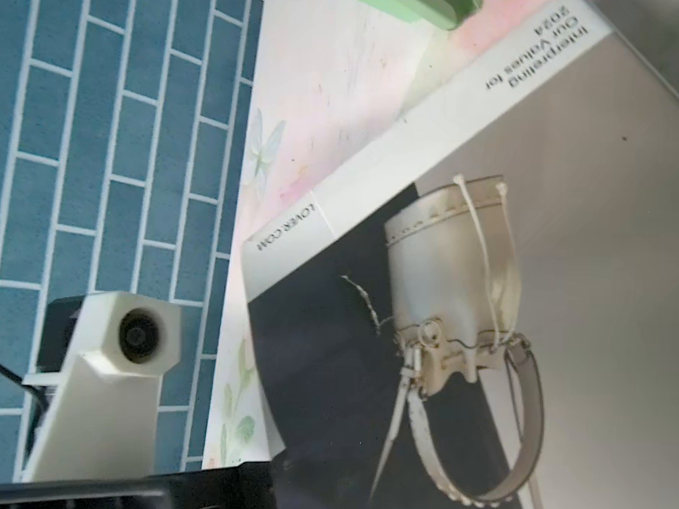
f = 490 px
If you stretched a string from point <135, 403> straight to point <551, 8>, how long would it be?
201 mm.
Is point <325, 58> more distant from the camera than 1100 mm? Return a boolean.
False
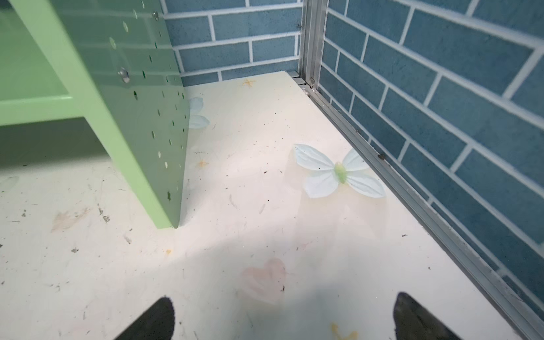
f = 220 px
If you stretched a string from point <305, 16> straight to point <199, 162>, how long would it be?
333 mm.
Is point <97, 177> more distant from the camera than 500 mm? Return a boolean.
False
